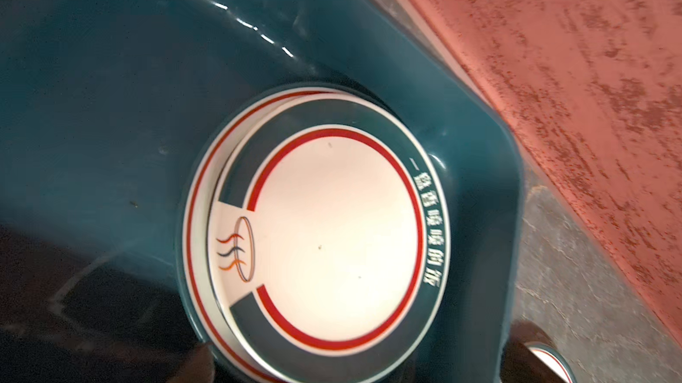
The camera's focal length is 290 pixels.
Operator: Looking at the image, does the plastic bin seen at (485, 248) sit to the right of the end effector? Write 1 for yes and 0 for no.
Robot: 1
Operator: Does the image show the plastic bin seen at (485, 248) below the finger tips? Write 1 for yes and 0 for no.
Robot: 0.
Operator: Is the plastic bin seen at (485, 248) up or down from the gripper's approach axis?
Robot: To aim directly at the plastic bin seen at (485, 248), the end effector must shift, in its own frame, down.
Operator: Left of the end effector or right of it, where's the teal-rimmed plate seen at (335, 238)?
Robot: Left, as far as I can tell.
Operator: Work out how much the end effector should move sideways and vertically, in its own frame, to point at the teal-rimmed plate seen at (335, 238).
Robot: Go 0.5 inches to the left and 1.4 inches down.
